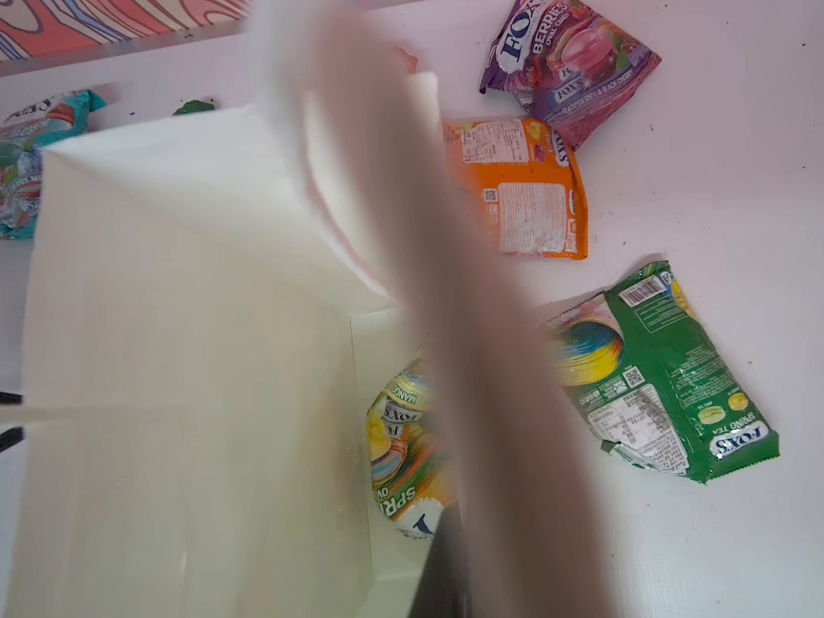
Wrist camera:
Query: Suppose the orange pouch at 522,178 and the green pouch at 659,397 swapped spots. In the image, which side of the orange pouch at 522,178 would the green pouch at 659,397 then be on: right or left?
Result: left
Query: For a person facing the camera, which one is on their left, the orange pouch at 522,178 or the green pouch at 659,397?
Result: the green pouch
